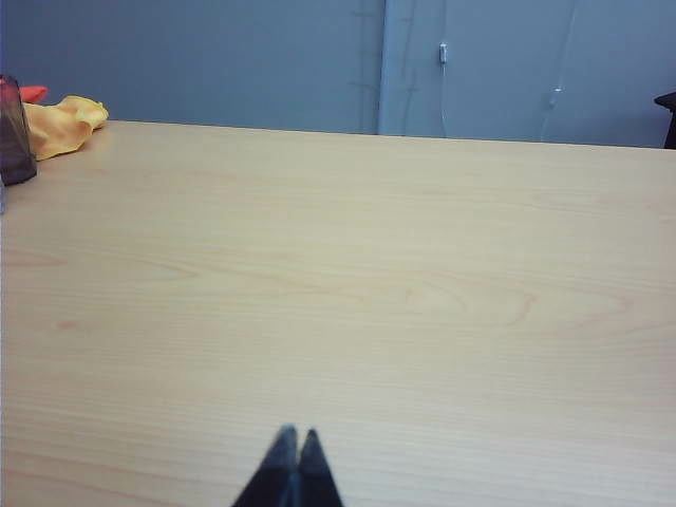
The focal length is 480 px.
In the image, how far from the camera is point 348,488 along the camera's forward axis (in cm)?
24.1

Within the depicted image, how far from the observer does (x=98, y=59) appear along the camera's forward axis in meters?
1.863

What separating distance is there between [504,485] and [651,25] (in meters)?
2.015

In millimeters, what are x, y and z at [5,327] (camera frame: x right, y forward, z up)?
(-240, 339, -52)

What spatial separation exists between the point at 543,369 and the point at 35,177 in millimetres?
578

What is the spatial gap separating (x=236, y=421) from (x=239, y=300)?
11.5cm

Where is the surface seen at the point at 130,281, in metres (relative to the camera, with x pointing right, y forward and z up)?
(-0.175, 0.389, -0.022)

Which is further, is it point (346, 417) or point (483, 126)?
point (483, 126)

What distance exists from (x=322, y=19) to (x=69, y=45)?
97.8 centimetres

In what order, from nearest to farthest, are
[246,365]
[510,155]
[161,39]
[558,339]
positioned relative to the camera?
[246,365] → [558,339] → [510,155] → [161,39]

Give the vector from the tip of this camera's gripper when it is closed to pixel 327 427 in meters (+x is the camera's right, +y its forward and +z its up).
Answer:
(-0.001, 0.177, -0.060)

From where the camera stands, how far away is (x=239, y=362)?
31.4 cm

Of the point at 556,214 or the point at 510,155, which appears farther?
the point at 510,155

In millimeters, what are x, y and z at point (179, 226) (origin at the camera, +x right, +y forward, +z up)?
(-164, 468, 28)

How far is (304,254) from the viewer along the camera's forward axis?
42.9 cm

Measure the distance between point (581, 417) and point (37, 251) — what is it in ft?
1.461

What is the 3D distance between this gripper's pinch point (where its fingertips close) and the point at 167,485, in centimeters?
18.4

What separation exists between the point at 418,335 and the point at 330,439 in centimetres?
10.5

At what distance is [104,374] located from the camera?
0.996 ft

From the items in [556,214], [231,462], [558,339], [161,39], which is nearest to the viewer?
[231,462]

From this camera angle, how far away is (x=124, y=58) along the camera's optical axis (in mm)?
1858

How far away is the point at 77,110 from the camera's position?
67.7 cm

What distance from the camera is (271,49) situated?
184.3 cm

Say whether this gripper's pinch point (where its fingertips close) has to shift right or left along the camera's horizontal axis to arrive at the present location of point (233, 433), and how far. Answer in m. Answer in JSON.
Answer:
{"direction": "left", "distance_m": 0.054}

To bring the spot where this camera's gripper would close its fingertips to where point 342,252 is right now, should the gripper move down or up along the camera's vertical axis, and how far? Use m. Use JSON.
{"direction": "up", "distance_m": 0.040}

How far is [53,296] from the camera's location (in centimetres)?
37.1

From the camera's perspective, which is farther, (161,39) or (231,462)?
(161,39)
